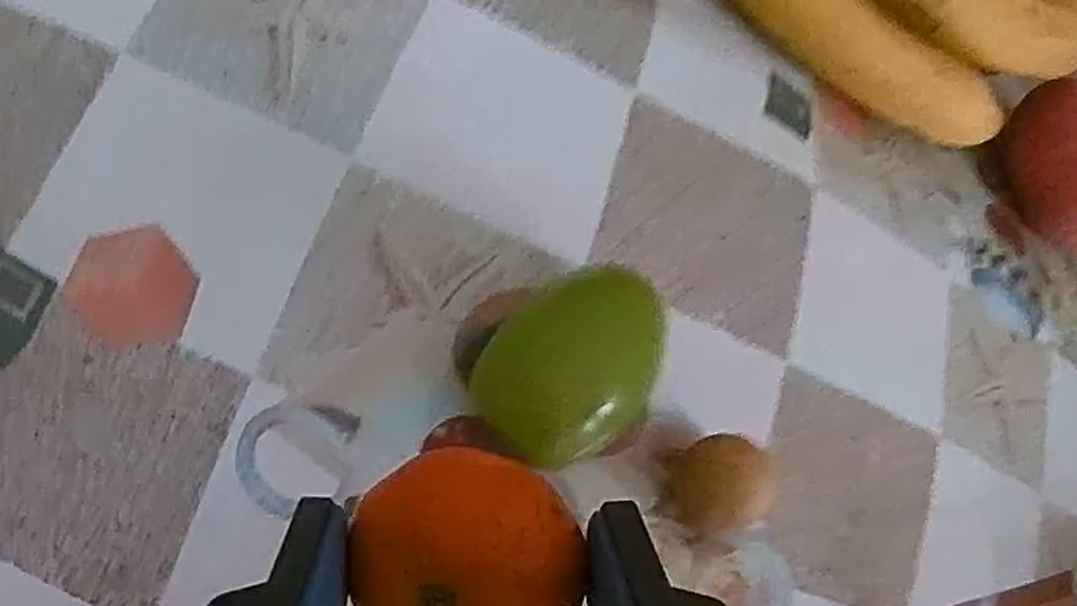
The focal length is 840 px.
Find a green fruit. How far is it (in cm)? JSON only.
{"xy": [561, 383], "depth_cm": 17.2}
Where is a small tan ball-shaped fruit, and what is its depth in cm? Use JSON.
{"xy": [720, 481], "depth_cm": 18.9}
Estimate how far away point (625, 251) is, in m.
0.221
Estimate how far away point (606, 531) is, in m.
0.108
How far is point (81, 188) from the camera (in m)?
0.184
